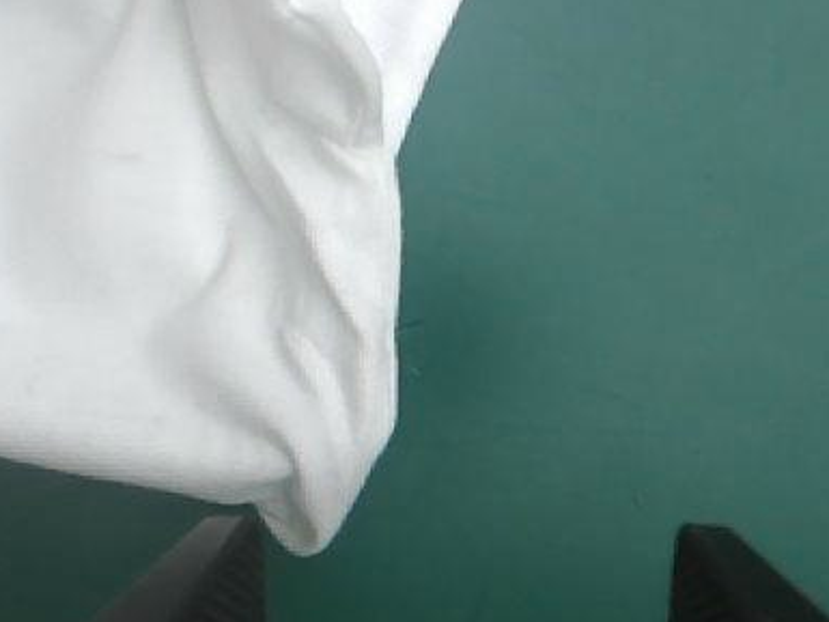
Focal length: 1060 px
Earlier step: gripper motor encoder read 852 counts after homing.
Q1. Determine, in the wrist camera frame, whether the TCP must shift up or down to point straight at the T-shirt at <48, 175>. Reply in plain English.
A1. Seen from the hand camera, aiming at the T-shirt at <48, 175> calls for a shift up.

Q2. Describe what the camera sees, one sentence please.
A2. A creased piece of white fabric lies on a plain green surface, with two dark gripper fingers showing at the bottom edge.

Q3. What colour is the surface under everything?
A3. Dark green

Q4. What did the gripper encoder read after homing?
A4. The gripper encoder read 852 counts after homing.

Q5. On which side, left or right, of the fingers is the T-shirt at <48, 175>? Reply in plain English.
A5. Relative to my fingers, the T-shirt at <48, 175> is on my left.

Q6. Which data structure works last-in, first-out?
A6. A stack

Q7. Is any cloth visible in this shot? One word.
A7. Yes

